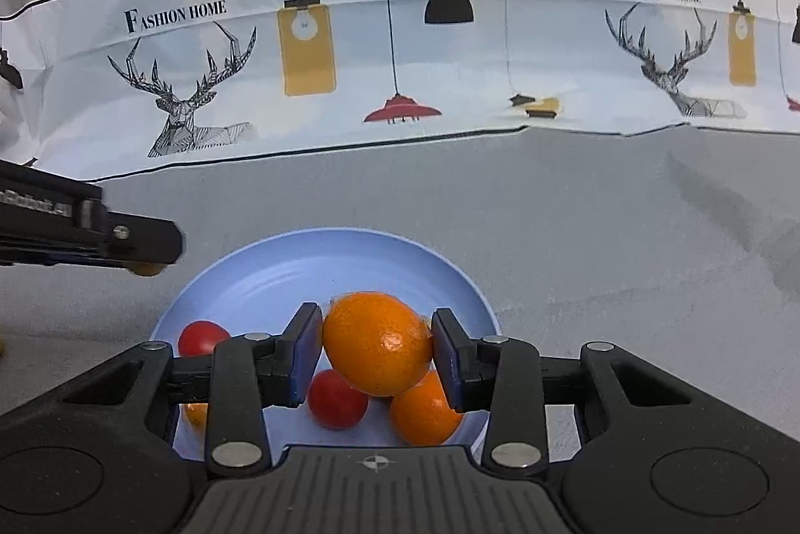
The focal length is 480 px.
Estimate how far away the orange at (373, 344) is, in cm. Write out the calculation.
Real size ≈ 2.7 cm
Edges: (347, 380), (404, 304)
Size in pixels = √((404 - 347)² + (380 - 304)²) = 95 px
Depth = focal length · real size / size in pixels = 480 · 2.7 / 95 = 13.6 cm
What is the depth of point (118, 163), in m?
0.458
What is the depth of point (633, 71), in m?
0.541
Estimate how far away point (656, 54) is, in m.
0.530
